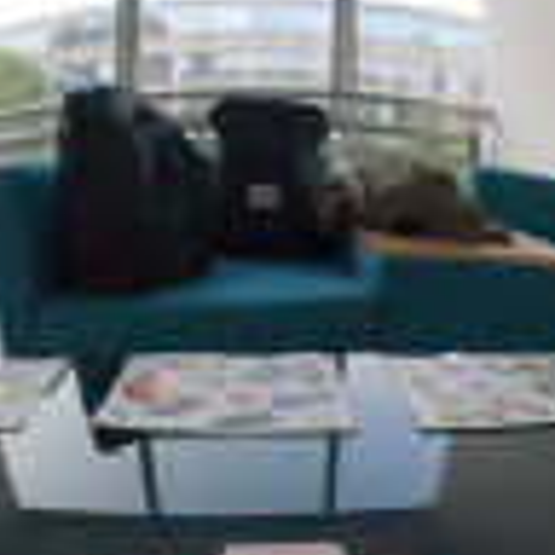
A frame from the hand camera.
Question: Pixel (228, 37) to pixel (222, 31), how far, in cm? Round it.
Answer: 6 cm.

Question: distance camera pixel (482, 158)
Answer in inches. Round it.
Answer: 112 in.

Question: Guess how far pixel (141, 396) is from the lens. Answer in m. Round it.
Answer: 0.43 m.

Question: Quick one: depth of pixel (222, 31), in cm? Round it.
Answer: 282 cm.

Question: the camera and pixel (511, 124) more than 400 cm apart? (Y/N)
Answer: N.

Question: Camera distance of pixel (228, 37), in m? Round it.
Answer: 2.83 m.

